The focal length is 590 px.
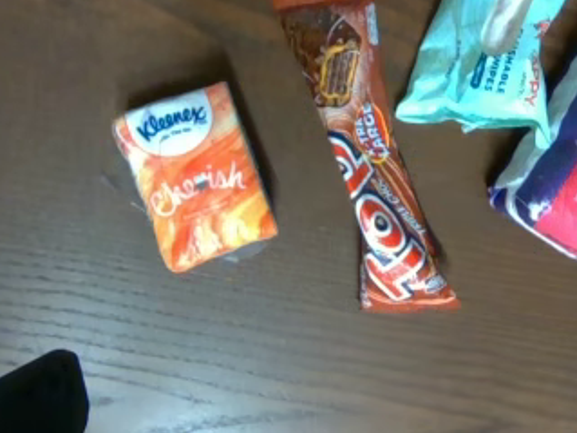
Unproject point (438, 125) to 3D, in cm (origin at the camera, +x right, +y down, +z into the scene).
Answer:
(8.2, -4.9, 31.1)

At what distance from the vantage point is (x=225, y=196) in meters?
0.265

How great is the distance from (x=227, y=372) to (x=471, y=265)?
0.144 meters

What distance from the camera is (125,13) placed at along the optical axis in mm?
282

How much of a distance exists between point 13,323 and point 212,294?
91 millimetres

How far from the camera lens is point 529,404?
1.122 feet

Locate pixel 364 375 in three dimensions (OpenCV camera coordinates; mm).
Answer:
(42, 86, 324)

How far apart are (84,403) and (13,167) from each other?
0.686 ft

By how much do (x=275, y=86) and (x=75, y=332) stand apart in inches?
6.03

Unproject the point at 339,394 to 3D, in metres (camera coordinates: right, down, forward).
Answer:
(0.028, 0.095, 0.323)

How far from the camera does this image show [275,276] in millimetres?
309

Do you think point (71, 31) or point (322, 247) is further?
point (322, 247)

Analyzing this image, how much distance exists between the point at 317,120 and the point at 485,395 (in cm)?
18.7

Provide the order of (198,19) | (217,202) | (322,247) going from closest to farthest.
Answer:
(217,202)
(198,19)
(322,247)

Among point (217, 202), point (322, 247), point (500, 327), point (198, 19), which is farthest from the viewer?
point (500, 327)

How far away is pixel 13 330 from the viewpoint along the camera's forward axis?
29.5cm

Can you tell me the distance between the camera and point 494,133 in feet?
1.036

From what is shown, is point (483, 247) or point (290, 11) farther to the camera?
point (483, 247)

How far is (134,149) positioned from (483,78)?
0.538 feet

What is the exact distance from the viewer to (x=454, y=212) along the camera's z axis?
31.9 centimetres

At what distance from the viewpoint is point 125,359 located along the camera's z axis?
12.00 inches

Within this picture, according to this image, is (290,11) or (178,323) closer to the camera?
(290,11)

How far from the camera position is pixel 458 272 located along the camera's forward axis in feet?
1.063
